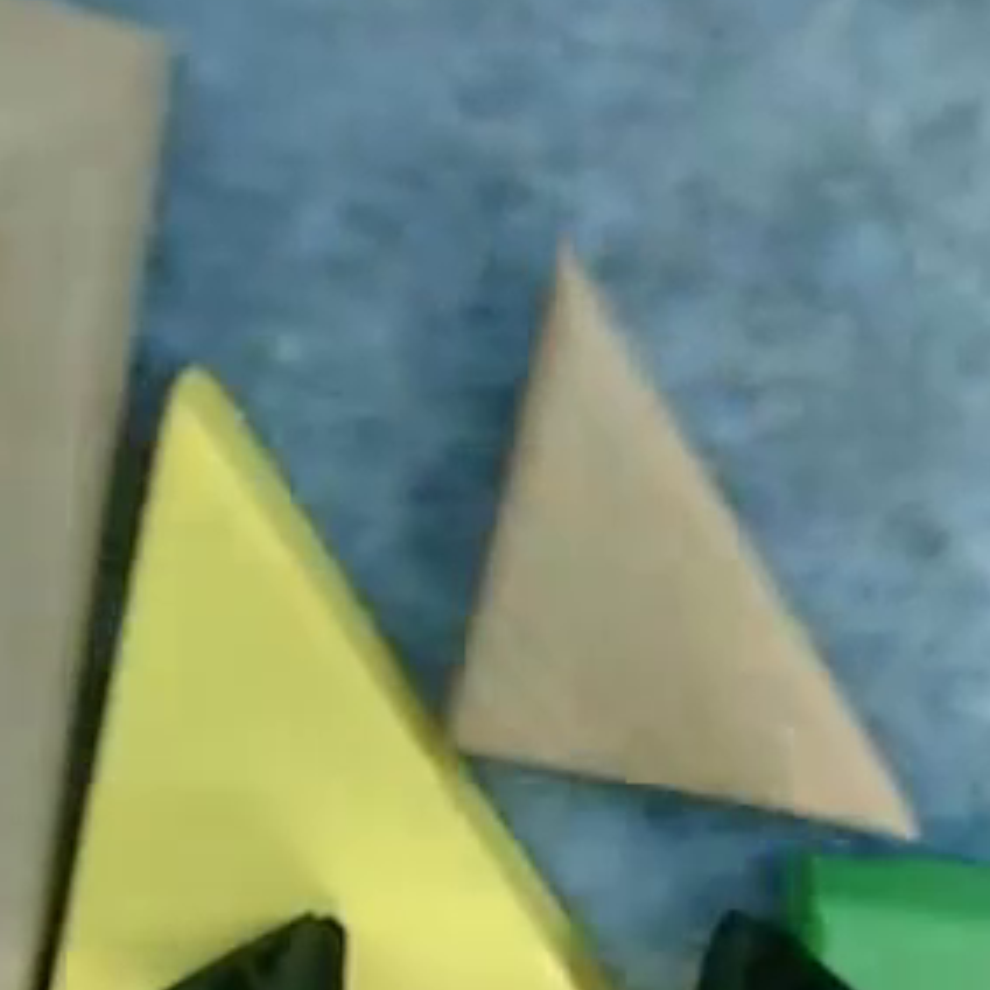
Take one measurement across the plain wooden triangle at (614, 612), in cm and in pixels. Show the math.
Physical span ≈ 2.3 cm
Endpoints: (449, 713), (745, 534)
Span in the image = sqrt((745 - 449)^2 + (713 - 534)^2) = 346 px
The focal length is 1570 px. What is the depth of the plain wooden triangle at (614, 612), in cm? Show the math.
Depth = focal length * physical span / span in the image = 1570 * 2.3 / 346 = 10.4 cm
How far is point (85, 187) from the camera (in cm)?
9.5
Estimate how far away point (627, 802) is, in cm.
12.1
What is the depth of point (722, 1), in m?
0.095
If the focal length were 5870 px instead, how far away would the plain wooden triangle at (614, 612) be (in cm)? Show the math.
Depth = focal length * physical span / span in the image = 5870 * 2.3 / 346 = 39.0 cm
